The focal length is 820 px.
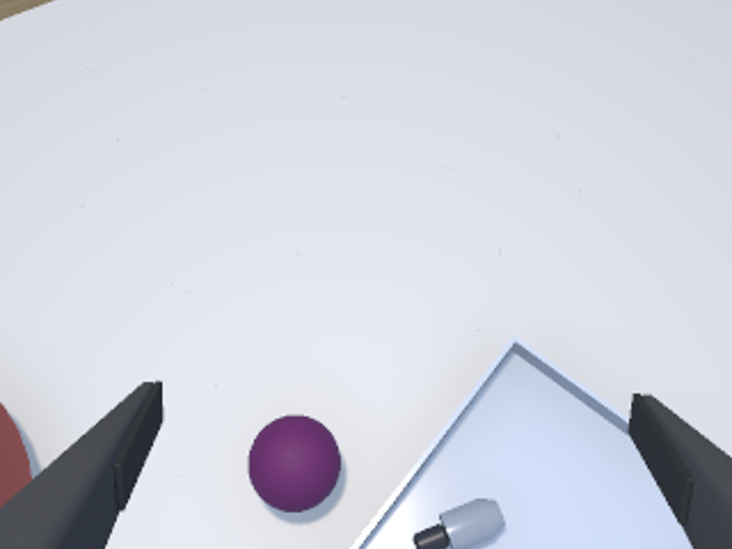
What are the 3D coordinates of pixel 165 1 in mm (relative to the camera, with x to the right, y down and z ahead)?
(-123, -169, 490)

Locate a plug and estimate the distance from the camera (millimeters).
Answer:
[460, 527], 348 millimeters

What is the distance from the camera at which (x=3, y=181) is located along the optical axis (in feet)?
1.45

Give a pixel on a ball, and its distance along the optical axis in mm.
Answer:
[293, 463], 341 mm

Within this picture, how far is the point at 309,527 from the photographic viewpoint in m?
0.37

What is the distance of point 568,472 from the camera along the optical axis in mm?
371

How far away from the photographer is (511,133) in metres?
0.44

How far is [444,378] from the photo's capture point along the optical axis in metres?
0.39

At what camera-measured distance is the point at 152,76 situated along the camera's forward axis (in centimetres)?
46.7

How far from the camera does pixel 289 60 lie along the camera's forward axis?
0.47 m

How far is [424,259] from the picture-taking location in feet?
1.37
